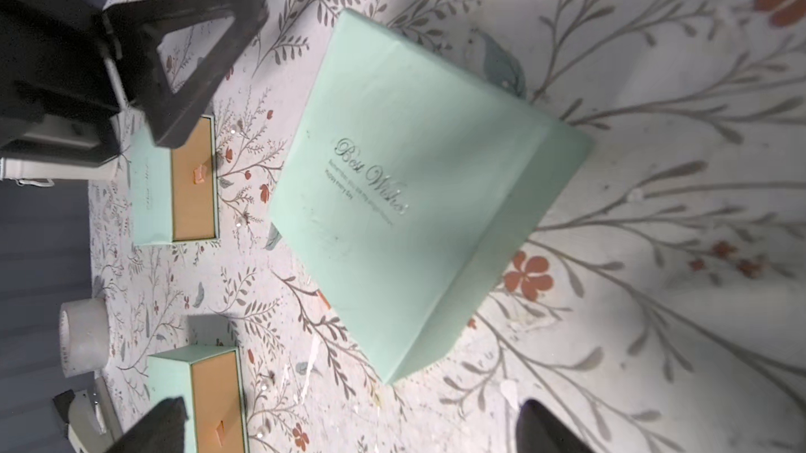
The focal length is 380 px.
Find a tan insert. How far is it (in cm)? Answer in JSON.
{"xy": [217, 396], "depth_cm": 25.6}
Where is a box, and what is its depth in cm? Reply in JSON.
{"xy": [428, 167], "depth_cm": 11.6}
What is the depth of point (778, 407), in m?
0.090
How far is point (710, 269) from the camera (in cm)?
9.8
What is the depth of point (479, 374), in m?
0.144
